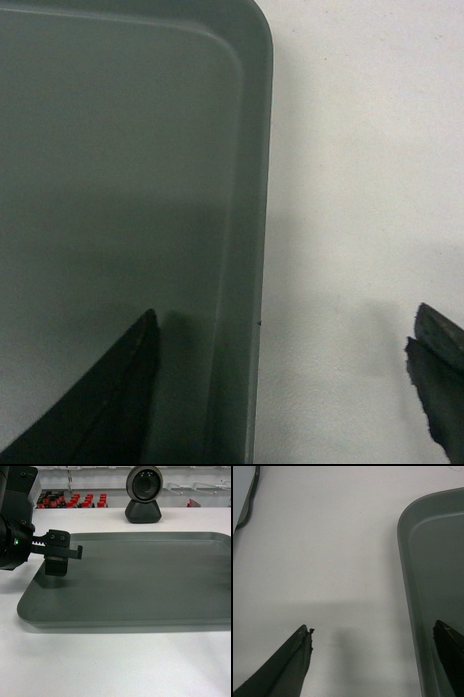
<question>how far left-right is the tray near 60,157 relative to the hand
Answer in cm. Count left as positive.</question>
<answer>6.4</answer>
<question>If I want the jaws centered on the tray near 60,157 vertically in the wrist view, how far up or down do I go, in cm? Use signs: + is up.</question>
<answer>2.6</answer>
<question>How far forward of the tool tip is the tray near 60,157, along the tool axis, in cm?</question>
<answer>4.1</answer>
